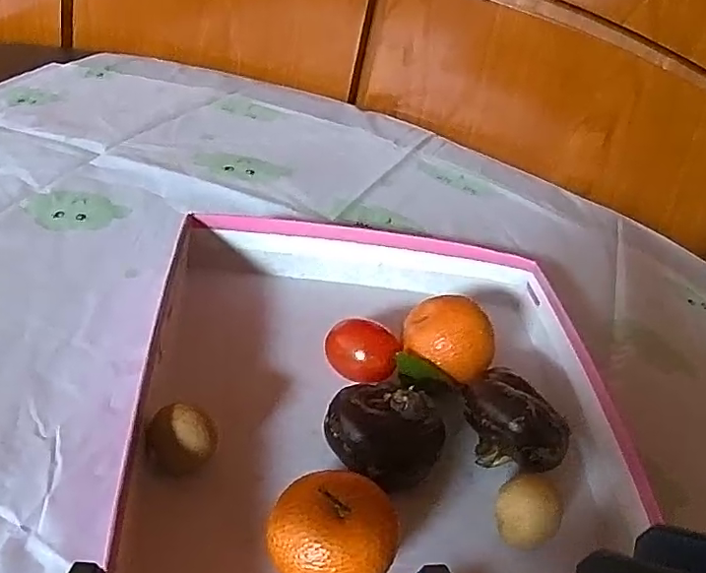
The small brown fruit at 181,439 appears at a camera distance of seven inches.
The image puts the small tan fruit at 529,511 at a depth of eight inches.
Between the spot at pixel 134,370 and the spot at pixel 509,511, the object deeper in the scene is the spot at pixel 134,370.
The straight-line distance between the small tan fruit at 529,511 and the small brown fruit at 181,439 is five inches.
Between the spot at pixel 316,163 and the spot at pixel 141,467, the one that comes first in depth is the spot at pixel 141,467.
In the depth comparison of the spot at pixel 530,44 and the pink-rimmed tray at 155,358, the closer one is the pink-rimmed tray at 155,358.
